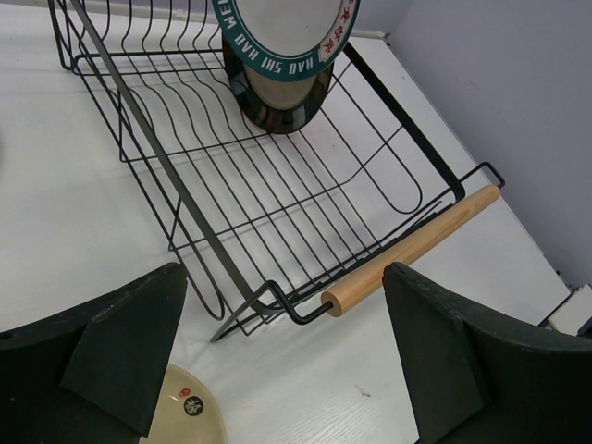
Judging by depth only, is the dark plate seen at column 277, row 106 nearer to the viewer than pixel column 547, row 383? no
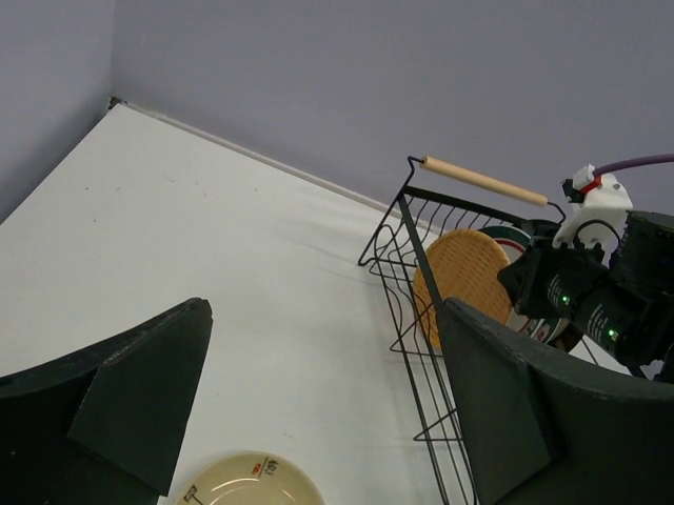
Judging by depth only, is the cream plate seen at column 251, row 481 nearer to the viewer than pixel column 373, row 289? yes
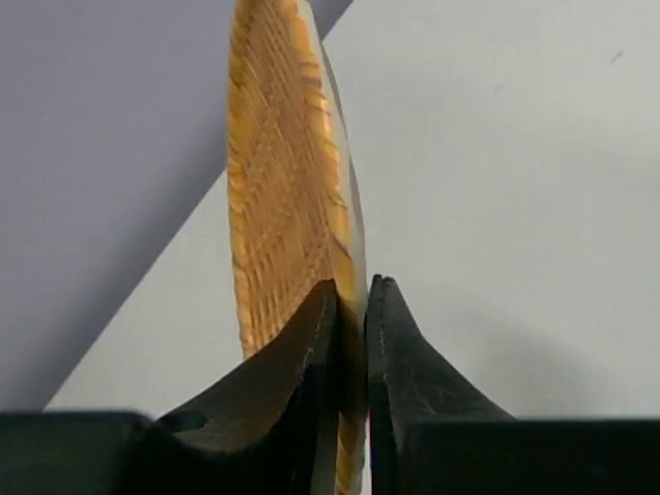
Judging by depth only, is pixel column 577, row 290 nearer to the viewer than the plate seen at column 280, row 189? no
